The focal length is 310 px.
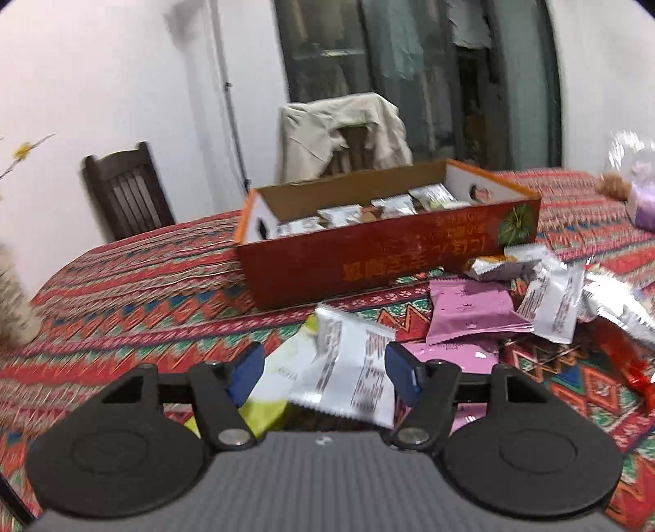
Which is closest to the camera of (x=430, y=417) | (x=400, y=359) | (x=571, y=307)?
(x=430, y=417)

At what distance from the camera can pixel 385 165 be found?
3.999 feet

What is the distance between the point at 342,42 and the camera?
1.630m

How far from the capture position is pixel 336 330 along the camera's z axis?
0.197 metres

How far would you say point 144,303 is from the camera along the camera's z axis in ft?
1.089

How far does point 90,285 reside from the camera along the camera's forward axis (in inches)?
16.00

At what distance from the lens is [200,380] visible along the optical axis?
0.084 metres

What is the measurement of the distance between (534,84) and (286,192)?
261.0cm

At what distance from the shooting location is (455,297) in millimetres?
227

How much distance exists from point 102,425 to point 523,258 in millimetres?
341

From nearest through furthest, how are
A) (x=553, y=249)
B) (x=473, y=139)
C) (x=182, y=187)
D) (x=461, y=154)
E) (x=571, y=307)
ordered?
(x=571, y=307)
(x=553, y=249)
(x=182, y=187)
(x=461, y=154)
(x=473, y=139)

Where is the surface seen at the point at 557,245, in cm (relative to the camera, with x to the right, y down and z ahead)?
(29.7, -3.5, 30.9)

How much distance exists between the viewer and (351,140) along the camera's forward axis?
1.191 m

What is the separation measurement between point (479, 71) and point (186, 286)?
3668 mm

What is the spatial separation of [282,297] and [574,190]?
65.5 centimetres

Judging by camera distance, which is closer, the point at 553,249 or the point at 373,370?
the point at 373,370

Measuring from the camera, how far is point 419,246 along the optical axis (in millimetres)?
276

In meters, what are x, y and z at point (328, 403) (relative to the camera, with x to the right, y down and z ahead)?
(0.001, 0.072, 0.159)

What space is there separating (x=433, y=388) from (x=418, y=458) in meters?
0.032

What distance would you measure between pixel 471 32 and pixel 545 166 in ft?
4.833

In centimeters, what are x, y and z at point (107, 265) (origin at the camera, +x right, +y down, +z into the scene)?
(-41.1, -1.3, 47.1)

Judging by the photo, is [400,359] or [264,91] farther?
[264,91]

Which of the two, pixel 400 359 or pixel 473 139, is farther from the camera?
pixel 473 139
